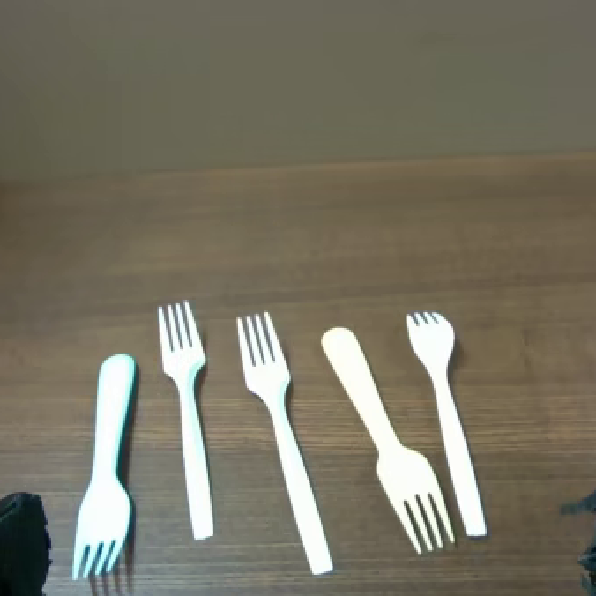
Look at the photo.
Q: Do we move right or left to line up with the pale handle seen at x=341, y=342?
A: right
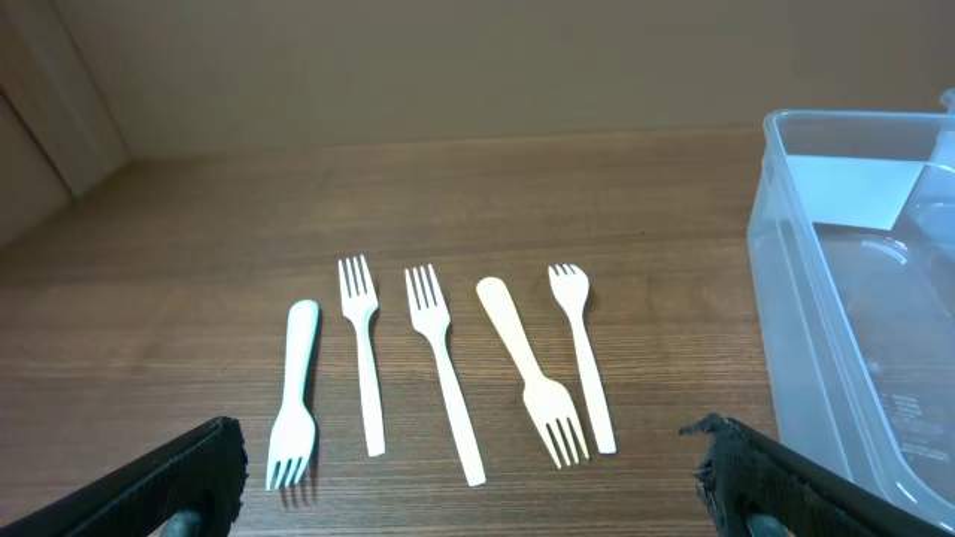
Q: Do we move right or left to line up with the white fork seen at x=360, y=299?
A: left
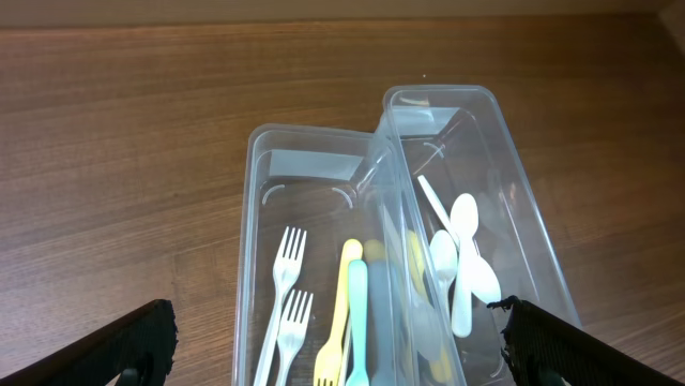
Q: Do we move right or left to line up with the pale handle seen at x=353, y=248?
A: right
